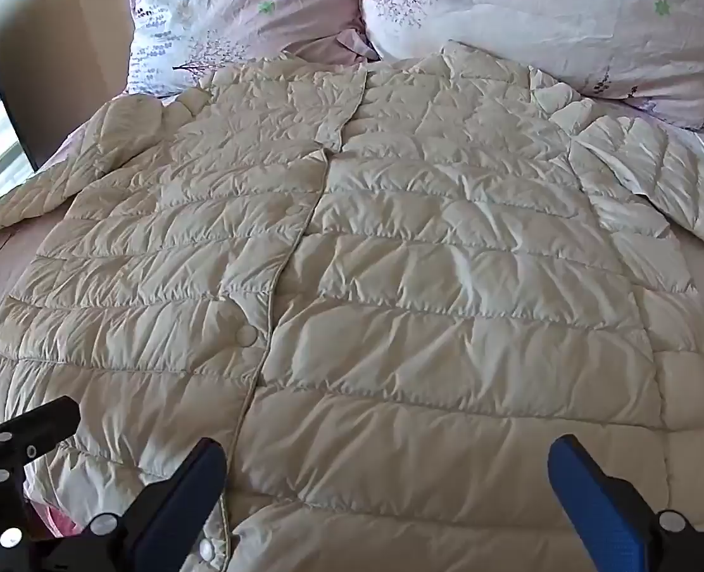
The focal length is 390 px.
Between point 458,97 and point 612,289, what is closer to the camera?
point 612,289

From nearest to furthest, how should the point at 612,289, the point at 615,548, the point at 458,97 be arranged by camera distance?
the point at 615,548 → the point at 612,289 → the point at 458,97

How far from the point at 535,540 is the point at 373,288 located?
0.122 meters

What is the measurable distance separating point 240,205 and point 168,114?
276 mm

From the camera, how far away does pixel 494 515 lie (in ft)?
0.340

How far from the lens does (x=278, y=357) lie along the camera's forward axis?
0.156 m

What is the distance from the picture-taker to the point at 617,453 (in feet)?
0.368

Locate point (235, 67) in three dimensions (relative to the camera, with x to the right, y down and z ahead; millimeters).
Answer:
(-156, -289, 436)

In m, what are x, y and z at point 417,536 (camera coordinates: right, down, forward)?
(0.020, 0.079, 0.103)

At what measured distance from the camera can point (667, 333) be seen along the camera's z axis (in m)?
0.144

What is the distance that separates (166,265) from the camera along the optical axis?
0.212 m

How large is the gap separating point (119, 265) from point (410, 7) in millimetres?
451

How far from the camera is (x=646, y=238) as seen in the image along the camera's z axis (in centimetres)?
19.1

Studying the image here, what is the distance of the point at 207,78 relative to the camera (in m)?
0.442

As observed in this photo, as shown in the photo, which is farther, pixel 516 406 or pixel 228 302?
pixel 228 302

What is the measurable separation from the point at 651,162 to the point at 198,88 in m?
0.515

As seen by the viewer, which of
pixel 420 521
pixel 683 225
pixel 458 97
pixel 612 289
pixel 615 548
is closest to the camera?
pixel 615 548

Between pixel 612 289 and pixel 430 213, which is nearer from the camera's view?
pixel 612 289

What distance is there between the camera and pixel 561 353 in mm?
140

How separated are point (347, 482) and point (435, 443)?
0.033 m

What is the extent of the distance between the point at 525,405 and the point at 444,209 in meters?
0.120

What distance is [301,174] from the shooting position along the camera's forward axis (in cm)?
25.1

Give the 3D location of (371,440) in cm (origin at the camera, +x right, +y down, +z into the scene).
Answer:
(0.6, 5.3, 12.6)
